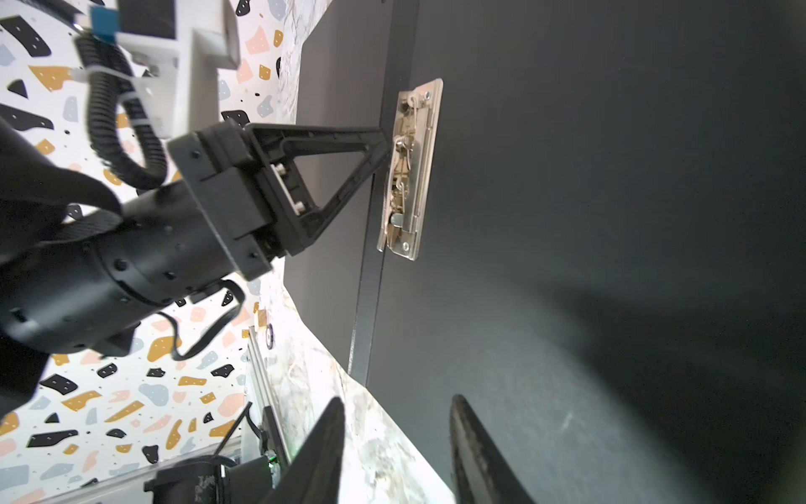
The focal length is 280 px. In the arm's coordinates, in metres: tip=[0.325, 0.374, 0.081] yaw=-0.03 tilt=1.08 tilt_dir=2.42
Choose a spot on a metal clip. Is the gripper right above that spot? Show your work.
Metal clip: pixel (418, 103)
Going straight down, the gripper lands at: (497, 378)
Offset right in the image ≈ -0.040 m
Offset up in the image ≈ 0.144 m
Image right, in the arm's axes = (cos(yaw), sin(yaw)) = (cos(-0.03), sin(-0.03)) = (1.000, -0.030)
Image up, in the arm's axes = (-sin(yaw), cos(yaw)) = (0.030, 1.000)
Move = offset right · image right + offset up · image up = -0.040 · (1.000, -0.030) + 0.144 · (0.030, 1.000) = (-0.036, 0.145) m
Target = tip + move = (0.325, 0.374) + (-0.036, 0.145) = (0.289, 0.519) m
Distance to move = √((-0.036)² + 0.145²) = 0.149 m
Lined up (within 0.02 m)? 0.149 ≥ 0.02, so no
